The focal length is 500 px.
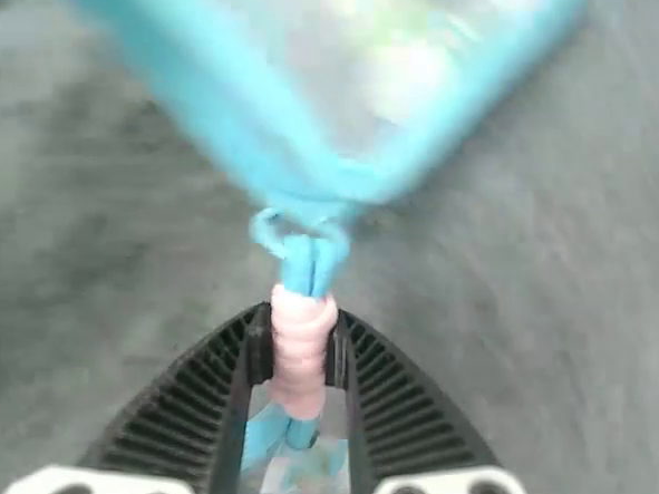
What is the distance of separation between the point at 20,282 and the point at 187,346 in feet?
0.222

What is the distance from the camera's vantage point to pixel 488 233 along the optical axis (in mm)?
228

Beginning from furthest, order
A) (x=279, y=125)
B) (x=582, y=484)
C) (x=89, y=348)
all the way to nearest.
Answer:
(x=582, y=484)
(x=89, y=348)
(x=279, y=125)

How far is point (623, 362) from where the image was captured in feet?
0.764

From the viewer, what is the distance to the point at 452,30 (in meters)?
0.219

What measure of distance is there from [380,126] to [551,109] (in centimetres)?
9.9

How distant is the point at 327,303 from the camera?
0.411 ft

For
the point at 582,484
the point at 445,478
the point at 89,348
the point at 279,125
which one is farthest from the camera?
the point at 582,484

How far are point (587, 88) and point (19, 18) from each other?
0.835ft

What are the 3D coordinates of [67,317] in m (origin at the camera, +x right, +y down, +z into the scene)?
(-0.101, 0.027, 0.196)

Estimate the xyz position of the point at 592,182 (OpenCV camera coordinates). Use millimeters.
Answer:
(125, -31, 239)

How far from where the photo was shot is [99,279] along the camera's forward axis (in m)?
0.199

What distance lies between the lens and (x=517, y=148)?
0.234m

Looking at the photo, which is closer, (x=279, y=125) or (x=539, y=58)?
(x=279, y=125)

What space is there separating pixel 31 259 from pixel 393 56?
0.543 feet

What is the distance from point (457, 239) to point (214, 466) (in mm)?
166

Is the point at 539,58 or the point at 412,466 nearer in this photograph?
the point at 412,466

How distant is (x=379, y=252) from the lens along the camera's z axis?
21.8 cm

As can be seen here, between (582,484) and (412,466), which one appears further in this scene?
(582,484)

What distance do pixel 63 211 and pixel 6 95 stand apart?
5.2 cm

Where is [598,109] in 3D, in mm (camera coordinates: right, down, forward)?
(130, -66, 244)

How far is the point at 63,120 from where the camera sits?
0.663ft

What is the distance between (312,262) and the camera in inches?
4.67
